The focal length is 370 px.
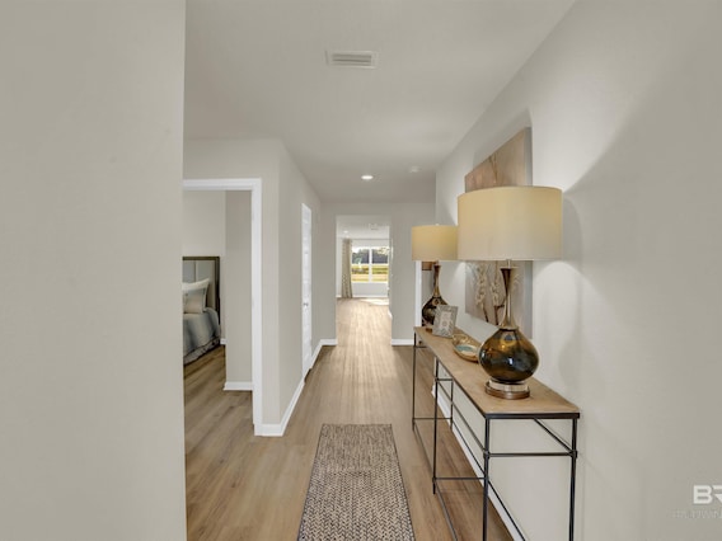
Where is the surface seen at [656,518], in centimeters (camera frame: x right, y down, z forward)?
(84, 71, 103)

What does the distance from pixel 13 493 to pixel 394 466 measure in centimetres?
231

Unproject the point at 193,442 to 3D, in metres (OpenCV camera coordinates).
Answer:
(-1.33, 1.37, 3.00)

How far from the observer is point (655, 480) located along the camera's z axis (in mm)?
1040

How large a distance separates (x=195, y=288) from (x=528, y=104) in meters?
5.30

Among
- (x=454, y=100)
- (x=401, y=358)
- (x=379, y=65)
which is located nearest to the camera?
(x=379, y=65)

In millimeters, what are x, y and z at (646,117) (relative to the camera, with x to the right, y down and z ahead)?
(855, -458, 1087)

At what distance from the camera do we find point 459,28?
5.26ft

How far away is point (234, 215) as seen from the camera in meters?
4.22

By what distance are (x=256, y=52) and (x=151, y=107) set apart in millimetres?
850

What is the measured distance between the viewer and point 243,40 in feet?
5.61

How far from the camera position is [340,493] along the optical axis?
2.33 meters

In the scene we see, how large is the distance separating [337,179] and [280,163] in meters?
1.60

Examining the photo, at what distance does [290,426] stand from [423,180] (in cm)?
323

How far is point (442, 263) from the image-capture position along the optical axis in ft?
13.2

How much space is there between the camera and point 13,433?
722mm

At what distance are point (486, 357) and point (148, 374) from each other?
1222mm

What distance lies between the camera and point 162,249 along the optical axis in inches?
48.9

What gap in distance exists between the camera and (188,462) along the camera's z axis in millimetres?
2693

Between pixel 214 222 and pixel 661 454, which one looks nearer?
pixel 661 454

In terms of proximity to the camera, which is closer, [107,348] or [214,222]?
[107,348]

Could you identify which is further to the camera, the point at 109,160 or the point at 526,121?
the point at 526,121

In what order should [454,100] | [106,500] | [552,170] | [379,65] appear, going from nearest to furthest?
[106,500] < [552,170] < [379,65] < [454,100]
